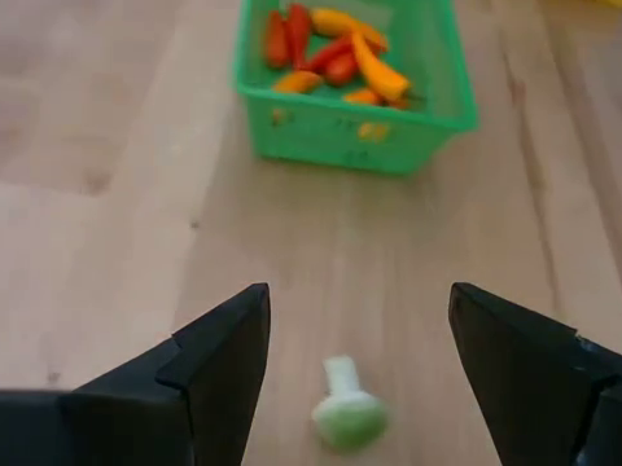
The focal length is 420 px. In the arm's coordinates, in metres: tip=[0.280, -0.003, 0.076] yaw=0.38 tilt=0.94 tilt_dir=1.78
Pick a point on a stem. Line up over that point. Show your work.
Stem: at (341, 373)
Spot straight below the gripper: (306, 385)
Offset right in the picture ≈ 0.012 m
Offset up in the picture ≈ 0.004 m
Picture right, in the arm's axes = (cos(yaw), sin(yaw)) = (cos(0.38), sin(0.38)) = (0.929, 0.371)
Picture up, in the arm's axes = (-sin(yaw), cos(yaw)) = (-0.371, 0.929)
Move = offset right * picture right + offset up * picture up = 0.012 * (0.929, 0.371) + 0.004 * (-0.371, 0.929) = (0.010, 0.008) m
Target = tip + move = (0.280, -0.003) + (0.010, 0.008) = (0.290, 0.005) m
Distance to move = sqrt(0.010^2 + 0.008^2) = 0.013 m
Already lined up (within 0.02 m)? 0.013 < 0.02, so yes
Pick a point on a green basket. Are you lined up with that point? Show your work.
Green basket: at (310, 128)
Spot straight below the gripper: (306, 385)
Offset right in the picture ≈ -0.008 m
Offset up in the picture ≈ 0.106 m
Picture right, in the arm's axes = (cos(yaw), sin(yaw)) = (cos(0.38), sin(0.38)) = (0.929, 0.371)
Picture up, in the arm's axes = (-sin(yaw), cos(yaw)) = (-0.371, 0.929)
Move = offset right * picture right + offset up * picture up = -0.008 * (0.929, 0.371) + 0.106 * (-0.371, 0.929) = (-0.047, 0.096) m
Target = tip + move = (0.280, -0.003) + (-0.047, 0.096) = (0.233, 0.093) m
Distance to move = sqrt((-0.047)^2 + 0.096^2) = 0.107 m
Lined up (within 0.02 m)? 0.107 >= 0.02, so no
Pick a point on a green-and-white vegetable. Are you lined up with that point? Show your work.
Green-and-white vegetable: at (350, 416)
Spot straight below the gripper: (306, 385)
Offset right in the picture ≈ 0.012 m
Offset up in the picture ≈ -0.016 m
Picture right, in the arm's axes = (cos(yaw), sin(yaw)) = (cos(0.38), sin(0.38)) = (0.929, 0.371)
Picture up, in the arm's axes = (-sin(yaw), cos(yaw)) = (-0.371, 0.929)
Move = offset right * picture right + offset up * picture up = 0.012 * (0.929, 0.371) + (-0.016) * (-0.371, 0.929) = (0.017, -0.010) m
Target = tip + move = (0.280, -0.003) + (0.017, -0.010) = (0.297, -0.013) m
Distance to move = sqrt(0.017^2 + (-0.010)^2) = 0.01972 m
Lined up (within 0.02 m)? 0.01972 < 0.02, so yes
